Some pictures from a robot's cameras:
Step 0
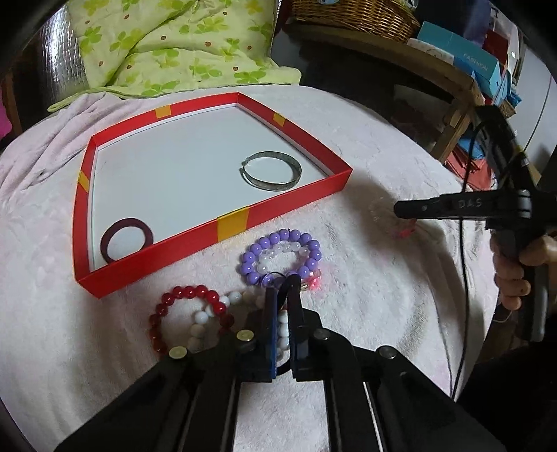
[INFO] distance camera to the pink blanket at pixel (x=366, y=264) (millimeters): 175
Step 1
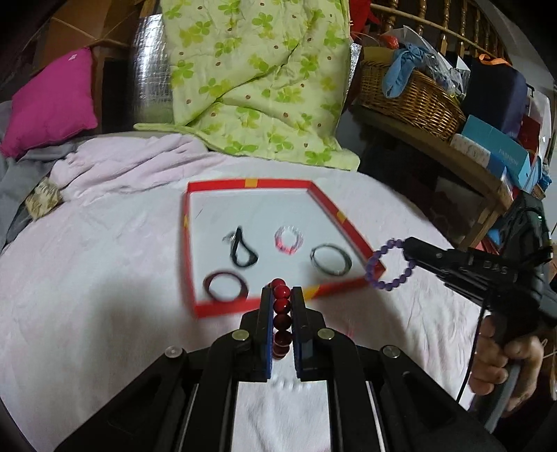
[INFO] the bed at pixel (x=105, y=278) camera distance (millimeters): 211
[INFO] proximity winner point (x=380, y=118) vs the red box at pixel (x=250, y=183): red box at pixel (x=250, y=183)
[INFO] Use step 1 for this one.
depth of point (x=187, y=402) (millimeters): 56
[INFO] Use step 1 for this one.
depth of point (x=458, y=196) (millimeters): 661
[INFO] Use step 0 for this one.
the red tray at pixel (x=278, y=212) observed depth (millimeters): 184
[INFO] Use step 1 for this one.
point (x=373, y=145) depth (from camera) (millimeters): 1048
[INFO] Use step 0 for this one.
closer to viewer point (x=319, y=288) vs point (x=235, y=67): point (x=319, y=288)
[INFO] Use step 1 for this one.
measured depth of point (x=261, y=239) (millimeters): 321
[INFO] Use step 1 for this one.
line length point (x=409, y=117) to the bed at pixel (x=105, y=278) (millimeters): 920
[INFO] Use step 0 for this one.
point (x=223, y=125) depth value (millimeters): 274
